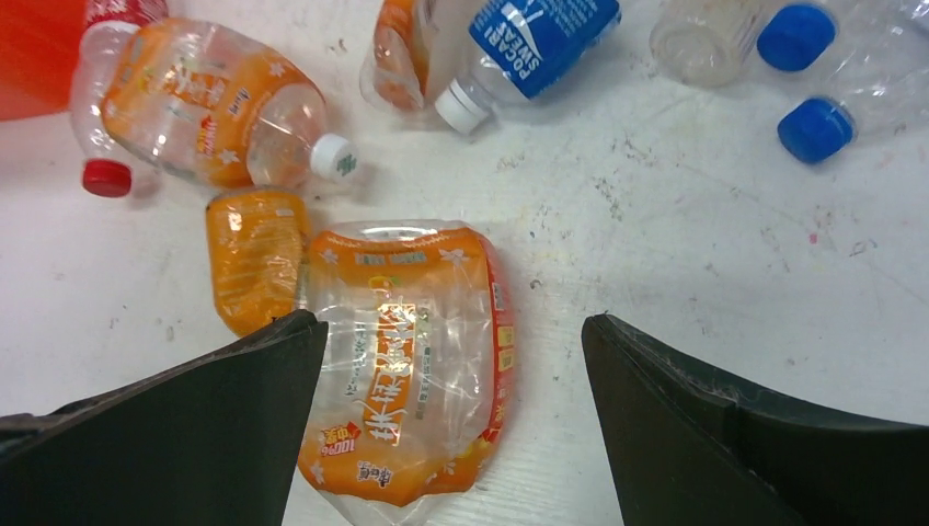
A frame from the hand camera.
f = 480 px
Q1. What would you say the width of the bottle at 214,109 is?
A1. 0.096 m

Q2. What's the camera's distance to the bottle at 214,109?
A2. 0.298 m

